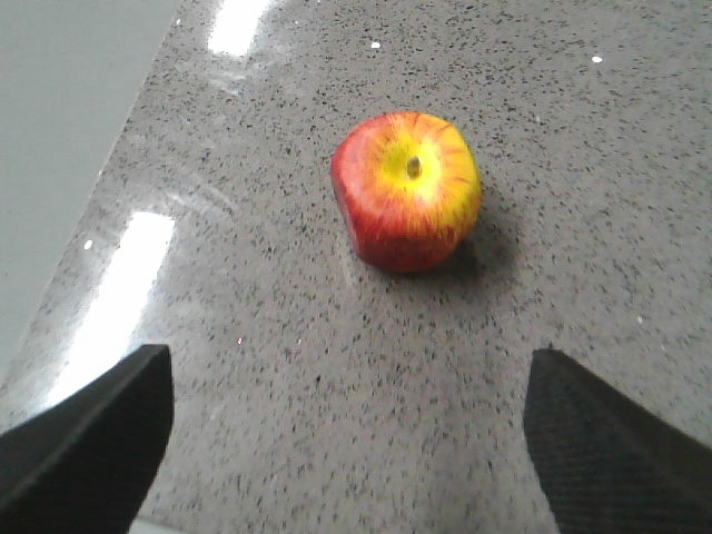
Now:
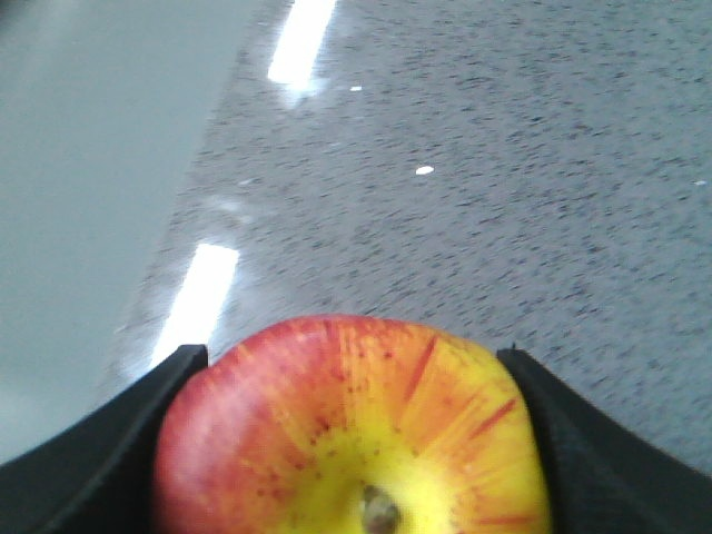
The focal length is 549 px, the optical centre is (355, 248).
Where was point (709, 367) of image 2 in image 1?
[596, 194]
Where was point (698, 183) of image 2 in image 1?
[594, 59]
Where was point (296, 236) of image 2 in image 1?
[263, 96]
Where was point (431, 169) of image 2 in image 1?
[381, 45]
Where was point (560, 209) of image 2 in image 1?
[486, 78]
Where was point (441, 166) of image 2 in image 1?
[390, 42]
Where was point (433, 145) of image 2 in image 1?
[383, 25]
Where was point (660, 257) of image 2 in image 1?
[563, 114]
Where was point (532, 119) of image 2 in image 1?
[465, 7]
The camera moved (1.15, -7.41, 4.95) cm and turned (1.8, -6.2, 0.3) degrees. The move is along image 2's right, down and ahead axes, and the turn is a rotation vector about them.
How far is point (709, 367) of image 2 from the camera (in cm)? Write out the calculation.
Same point in image 1: (596, 194)
Lens distortion: small
Corrected for the turn = (596, 194) rotated by (-1.8, 6.2, -0.3) degrees = (670, 207)
Parallax in y = 207 - 367 = -160 px
Pixels from centre = 207 - 248 = -41 px
Depth = (focal length * move down - pixels from centre * move ahead) / parallax = (549 * (-7.41) - (-41) * 4.95) / (-160) = (-4068.09 - (-202.95)) / (-160) = -3865.14 / (-160) = 24.2 cm
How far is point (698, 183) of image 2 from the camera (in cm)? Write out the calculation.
Same point in image 1: (594, 59)
Lens distortion: small
Corrected for the turn = (594, 59) rotated by (-1.8, 6.2, -0.3) degrees = (664, 67)
Parallax in y = 67 - 183 = -116 px
Pixels from centre = 67 - 248 = -181 px
Depth = (focal length * move down - pixels from centre * move ahead) / parallax = (549 * (-7.41) - (-181) * 4.95) / (-116) = (-4068.09 - (-895.95)) / (-116) = -3172.14 / (-116) = 27.3 cm
